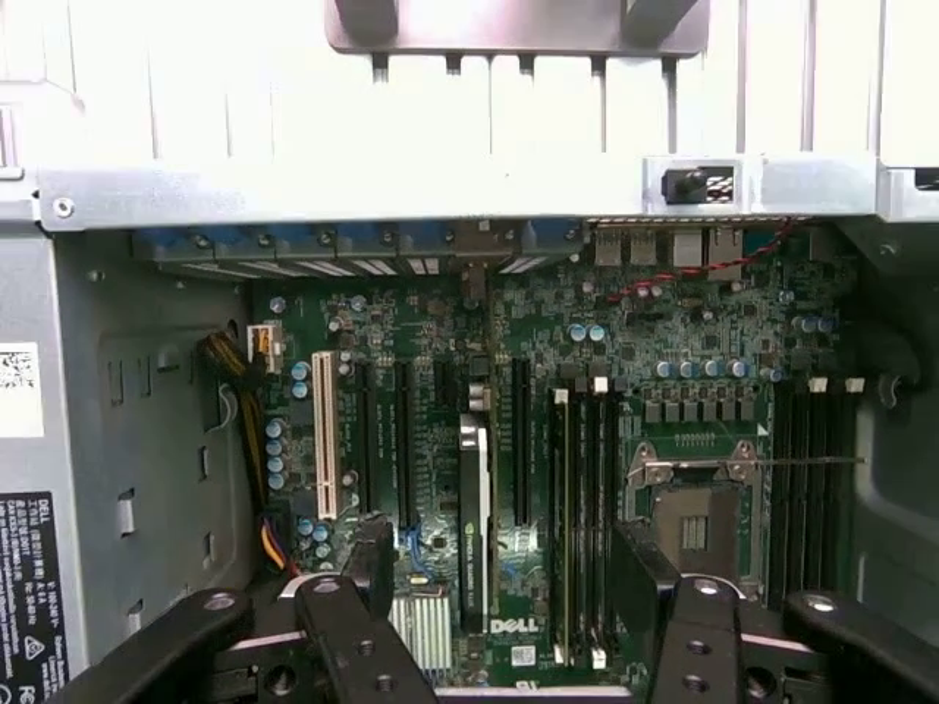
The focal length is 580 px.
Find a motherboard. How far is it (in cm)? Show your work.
Position in the image: (653, 374)
Edges: (268, 482), (848, 443)
Span in the image = sqrt((848 - 268)^2 + (482 - 443)^2) = 581 px
Actual span: about 31.4 cm
Distance = focal length * actual span / span in the image = 580 * 31.4 / 581 = 31.3 cm
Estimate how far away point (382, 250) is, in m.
0.19
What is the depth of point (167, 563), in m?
0.21
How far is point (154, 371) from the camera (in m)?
0.20
